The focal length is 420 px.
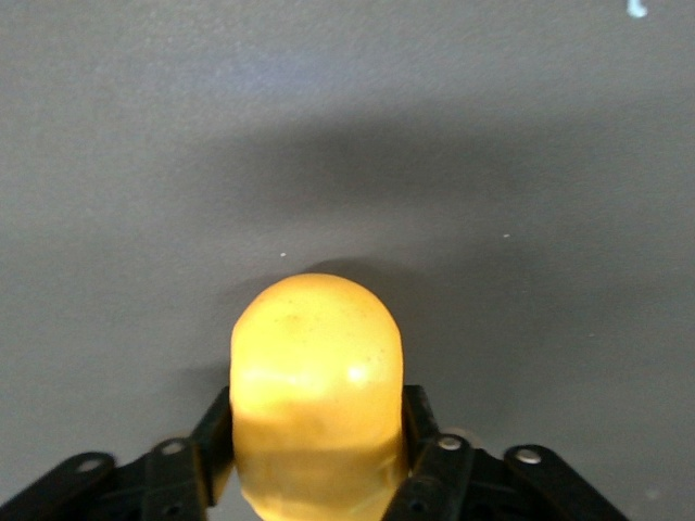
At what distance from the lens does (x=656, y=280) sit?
147mm

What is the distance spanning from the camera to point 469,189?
0.134 meters

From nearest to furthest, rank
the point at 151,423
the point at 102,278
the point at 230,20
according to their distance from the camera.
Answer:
the point at 230,20
the point at 102,278
the point at 151,423

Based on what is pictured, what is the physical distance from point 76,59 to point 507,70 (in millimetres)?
123

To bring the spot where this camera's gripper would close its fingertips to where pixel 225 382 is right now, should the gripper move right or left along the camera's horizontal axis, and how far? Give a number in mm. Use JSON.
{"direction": "left", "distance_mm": 37}

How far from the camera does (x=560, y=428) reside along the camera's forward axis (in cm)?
16.9

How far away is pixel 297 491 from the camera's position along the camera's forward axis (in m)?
0.120

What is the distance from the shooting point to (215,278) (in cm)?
14.2

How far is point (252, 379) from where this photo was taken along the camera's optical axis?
122 millimetres

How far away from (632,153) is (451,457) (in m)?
0.108

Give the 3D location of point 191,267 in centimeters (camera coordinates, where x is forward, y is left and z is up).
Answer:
(14.0, 5.3, -0.1)

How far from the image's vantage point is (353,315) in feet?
0.410

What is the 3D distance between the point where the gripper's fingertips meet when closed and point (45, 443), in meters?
0.110

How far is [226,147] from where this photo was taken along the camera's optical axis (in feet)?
0.418

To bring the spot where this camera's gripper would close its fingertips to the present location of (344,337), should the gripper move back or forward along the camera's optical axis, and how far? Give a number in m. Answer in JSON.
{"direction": "back", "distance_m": 0.044}

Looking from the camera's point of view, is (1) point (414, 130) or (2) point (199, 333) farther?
(2) point (199, 333)

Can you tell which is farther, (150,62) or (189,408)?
(189,408)

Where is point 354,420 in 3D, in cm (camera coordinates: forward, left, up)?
(11.8, -0.1, -4.4)

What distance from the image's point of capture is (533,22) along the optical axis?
4.63 inches

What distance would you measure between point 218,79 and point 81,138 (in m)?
0.046

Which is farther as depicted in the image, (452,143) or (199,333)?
(199,333)

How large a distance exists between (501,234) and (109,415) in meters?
0.159

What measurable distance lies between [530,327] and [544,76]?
0.275 feet

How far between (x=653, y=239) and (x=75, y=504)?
183 millimetres

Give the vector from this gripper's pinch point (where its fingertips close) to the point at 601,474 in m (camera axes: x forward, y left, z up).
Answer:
(0.014, -0.117, -0.027)

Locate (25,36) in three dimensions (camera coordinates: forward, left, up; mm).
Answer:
(115, 90, 63)

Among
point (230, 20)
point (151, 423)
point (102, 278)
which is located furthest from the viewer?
point (151, 423)
